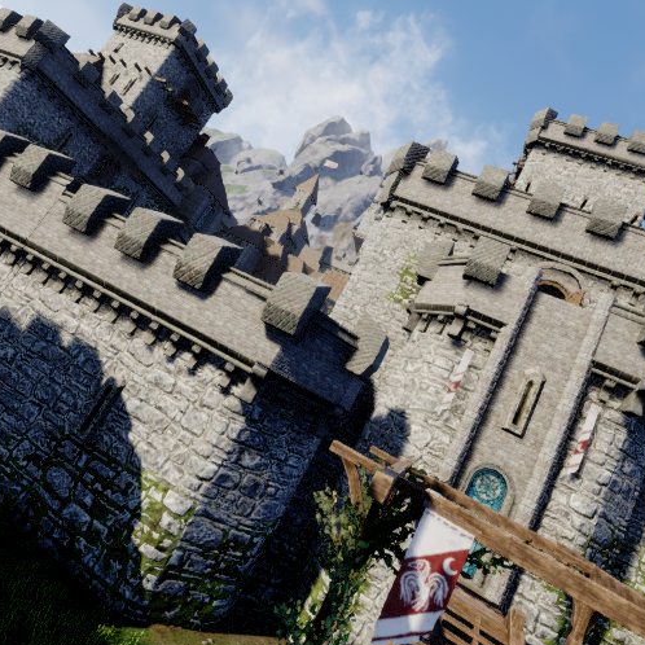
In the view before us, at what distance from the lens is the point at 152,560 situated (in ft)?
44.2

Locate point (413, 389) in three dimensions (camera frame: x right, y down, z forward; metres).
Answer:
(3.95, 2.83, 17.57)

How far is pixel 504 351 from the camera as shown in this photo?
52.6 ft

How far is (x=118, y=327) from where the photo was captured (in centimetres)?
1629

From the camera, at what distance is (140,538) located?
13714 millimetres

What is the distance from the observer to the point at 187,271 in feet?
50.0

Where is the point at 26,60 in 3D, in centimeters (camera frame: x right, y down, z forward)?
(-2230, -1993, 3231)

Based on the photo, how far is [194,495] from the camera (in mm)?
13825

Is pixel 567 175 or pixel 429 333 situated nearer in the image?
pixel 429 333

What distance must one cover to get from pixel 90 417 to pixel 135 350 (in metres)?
2.72

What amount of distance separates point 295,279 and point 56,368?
996 cm

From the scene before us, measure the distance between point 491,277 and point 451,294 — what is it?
189 centimetres

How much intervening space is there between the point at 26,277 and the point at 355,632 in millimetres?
18898

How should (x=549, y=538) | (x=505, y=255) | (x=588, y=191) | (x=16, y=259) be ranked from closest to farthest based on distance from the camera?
(x=549, y=538) < (x=505, y=255) < (x=16, y=259) < (x=588, y=191)

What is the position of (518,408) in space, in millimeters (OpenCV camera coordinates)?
(7641, 3324, 15712)

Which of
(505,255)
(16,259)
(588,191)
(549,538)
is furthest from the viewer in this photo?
(588,191)

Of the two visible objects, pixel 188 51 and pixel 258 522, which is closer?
pixel 258 522

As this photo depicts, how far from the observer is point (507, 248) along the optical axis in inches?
661

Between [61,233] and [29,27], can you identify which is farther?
[29,27]

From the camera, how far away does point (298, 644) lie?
21.6ft

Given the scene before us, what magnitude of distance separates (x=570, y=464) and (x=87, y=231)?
20542mm

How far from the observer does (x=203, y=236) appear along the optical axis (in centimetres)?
1546

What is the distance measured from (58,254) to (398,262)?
1565 cm
